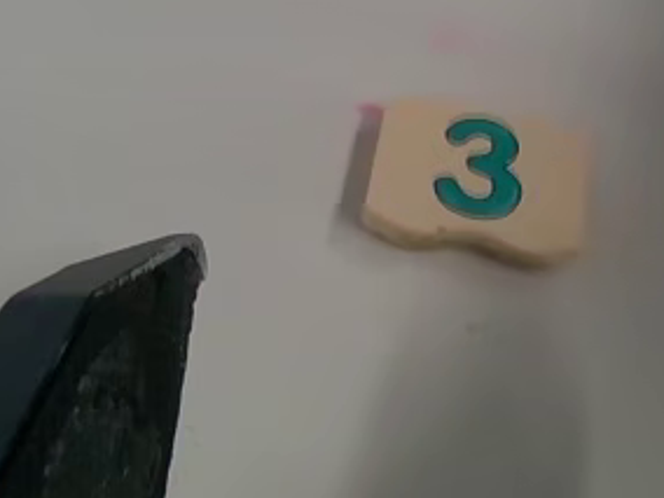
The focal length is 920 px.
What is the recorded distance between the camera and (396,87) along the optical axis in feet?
0.533

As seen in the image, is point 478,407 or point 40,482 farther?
point 478,407

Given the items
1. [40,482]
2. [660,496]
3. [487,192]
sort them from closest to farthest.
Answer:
1. [40,482]
2. [660,496]
3. [487,192]

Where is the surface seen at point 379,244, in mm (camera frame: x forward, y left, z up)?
(144, -8, 1)

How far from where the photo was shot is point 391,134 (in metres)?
0.155

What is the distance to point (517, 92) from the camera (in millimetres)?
164

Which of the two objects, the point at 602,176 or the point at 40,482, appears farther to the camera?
the point at 602,176

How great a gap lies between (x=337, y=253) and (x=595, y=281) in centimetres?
4.1

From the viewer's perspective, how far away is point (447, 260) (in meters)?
0.143

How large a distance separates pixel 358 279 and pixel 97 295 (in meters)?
0.067

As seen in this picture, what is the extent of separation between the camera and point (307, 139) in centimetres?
15.5

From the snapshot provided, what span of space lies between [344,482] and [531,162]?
0.205 ft

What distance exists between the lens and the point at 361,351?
13.4 cm

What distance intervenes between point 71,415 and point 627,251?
10.2 centimetres

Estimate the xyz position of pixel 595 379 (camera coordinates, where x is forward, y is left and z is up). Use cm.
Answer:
(13.4, -3.9, -1.9)

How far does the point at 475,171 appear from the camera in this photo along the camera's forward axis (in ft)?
0.497

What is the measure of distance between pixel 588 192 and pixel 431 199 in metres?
0.028

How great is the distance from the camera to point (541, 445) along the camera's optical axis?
0.128 m

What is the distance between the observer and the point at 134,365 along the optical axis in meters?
0.084

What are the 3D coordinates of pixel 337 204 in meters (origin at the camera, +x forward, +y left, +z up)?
(0.148, -0.001, 0.007)

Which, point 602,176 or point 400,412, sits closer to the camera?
point 400,412

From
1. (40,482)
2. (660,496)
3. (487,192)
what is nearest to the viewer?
(40,482)
